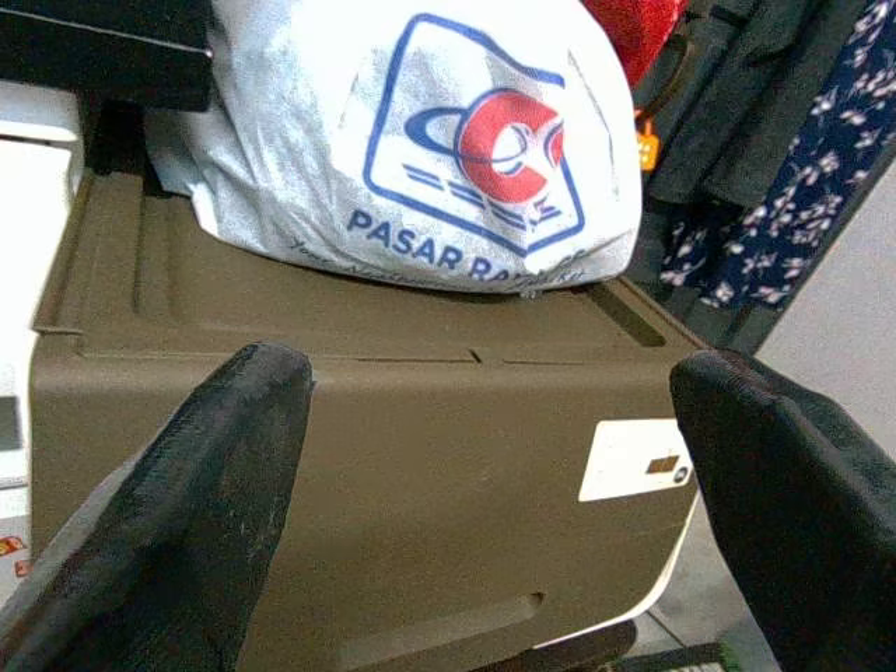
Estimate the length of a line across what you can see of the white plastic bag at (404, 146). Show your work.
True size ≈ 32.6 cm
Edges: (150, 146), (636, 146)
Apparent size = 636 - 150 = 486 px
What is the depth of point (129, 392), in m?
0.20
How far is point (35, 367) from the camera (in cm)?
18.7
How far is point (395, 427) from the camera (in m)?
0.26
